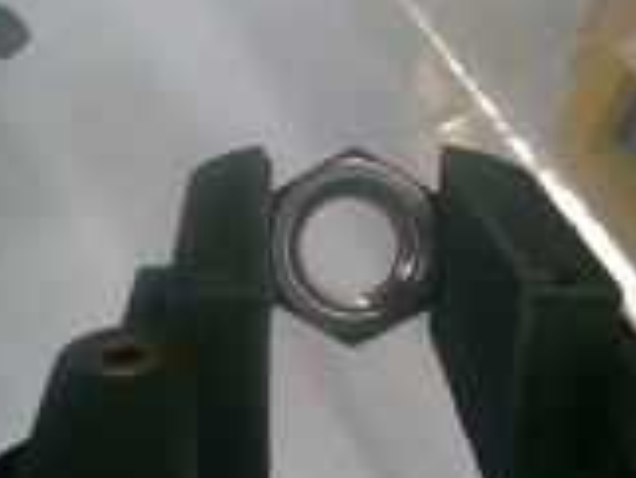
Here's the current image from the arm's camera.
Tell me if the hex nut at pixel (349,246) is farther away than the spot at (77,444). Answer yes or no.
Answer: yes
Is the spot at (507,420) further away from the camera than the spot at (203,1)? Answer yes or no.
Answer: no
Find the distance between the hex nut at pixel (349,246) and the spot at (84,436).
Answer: 10.7 inches
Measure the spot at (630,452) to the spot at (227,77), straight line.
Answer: 12.7 inches
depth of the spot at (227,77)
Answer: 14.7 inches
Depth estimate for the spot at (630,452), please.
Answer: 2.7 inches
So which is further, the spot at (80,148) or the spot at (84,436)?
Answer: the spot at (80,148)
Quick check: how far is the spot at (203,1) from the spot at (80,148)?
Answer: 3.6 inches
